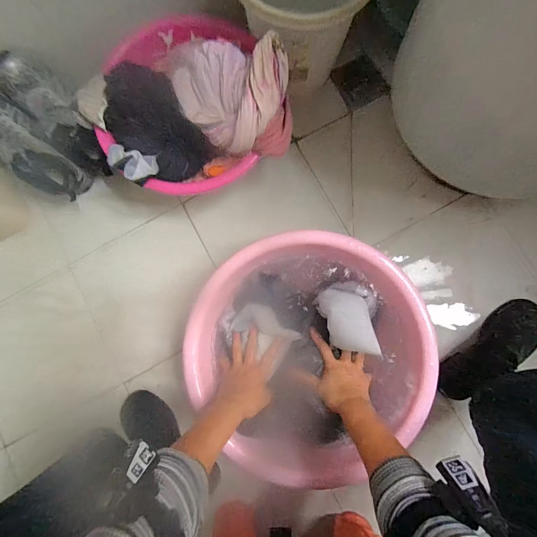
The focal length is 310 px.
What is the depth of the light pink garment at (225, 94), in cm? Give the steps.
Edges: (161, 68), (288, 68)
Physical size ≈ 20.9 cm
Apparent size = 288 - 161 = 127 px
Distance = focal length * physical size / apparent size = 310 * 20.9 / 127 = 51.0 cm
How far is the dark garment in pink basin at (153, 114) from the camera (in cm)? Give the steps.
Edges: (114, 67), (188, 179)
Physical size ≈ 26.5 cm
Apparent size = sqrt((188 - 114)^2 + (179 - 67)^2) = 134 px
Distance = focal length * physical size / apparent size = 310 * 26.5 / 134 = 61.3 cm
